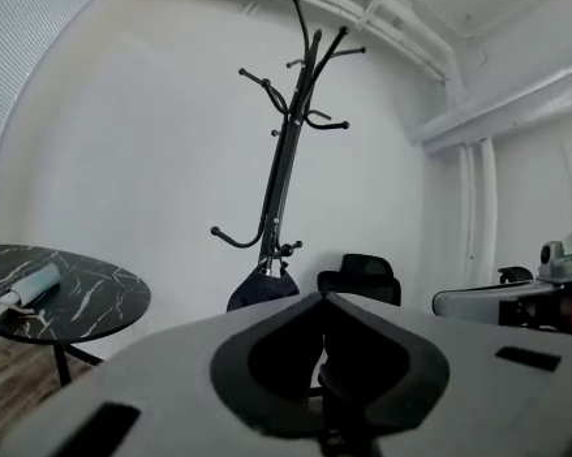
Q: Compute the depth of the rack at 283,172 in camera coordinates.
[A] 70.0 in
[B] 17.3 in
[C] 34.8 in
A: B
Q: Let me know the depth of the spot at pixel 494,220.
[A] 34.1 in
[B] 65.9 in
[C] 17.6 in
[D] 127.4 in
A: A
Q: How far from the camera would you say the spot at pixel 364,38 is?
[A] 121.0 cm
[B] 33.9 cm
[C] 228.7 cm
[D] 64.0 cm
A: A
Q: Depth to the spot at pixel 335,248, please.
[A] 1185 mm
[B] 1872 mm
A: A
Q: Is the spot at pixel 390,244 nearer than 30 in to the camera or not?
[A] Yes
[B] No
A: B
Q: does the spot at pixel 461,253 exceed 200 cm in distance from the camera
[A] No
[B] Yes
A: A
